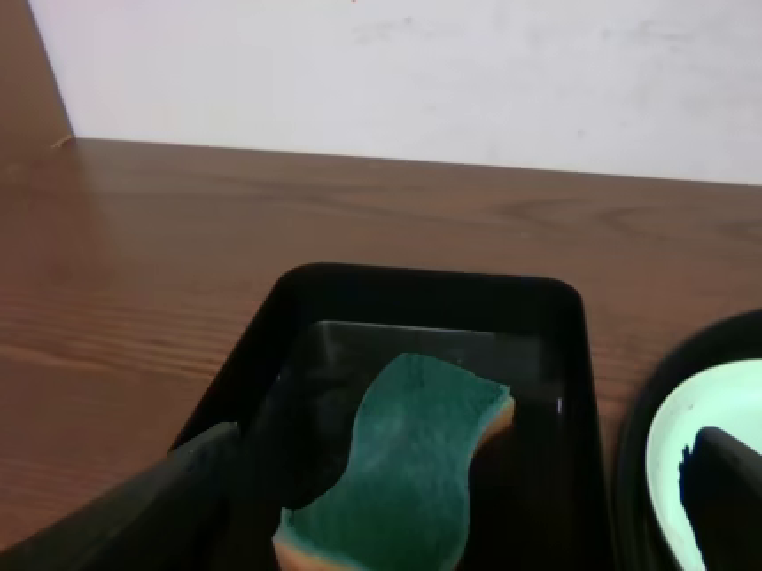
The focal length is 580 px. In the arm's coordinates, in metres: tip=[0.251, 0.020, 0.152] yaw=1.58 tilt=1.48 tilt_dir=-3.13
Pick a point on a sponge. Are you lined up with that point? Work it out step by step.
Sponge: pixel (412, 454)
Spot straight below the gripper: below the image
Error right in the image ≈ -0.021 m
Error up in the image ≈ 0.109 m
Image right, in the arm's axes = (cos(yaw), sin(yaw)) = (cos(1.58), sin(1.58)) = (-0.009, 1.000)
Image up, in the arm's axes = (-sin(yaw), cos(yaw)) = (-1.000, -0.009)
Move = error right · image right + error up · image up = -0.021 · (-0.009, 1.000) + 0.109 · (-1.000, -0.009) = (-0.109, -0.022) m
Goal = tip + move = (0.251, 0.020) + (-0.109, -0.022) = (0.142, -0.002) m
Distance to move = √((-0.109)² + (-0.022)²) = 0.111 m
Lined up (within 0.02 m)? 0.111 ≥ 0.02, so no
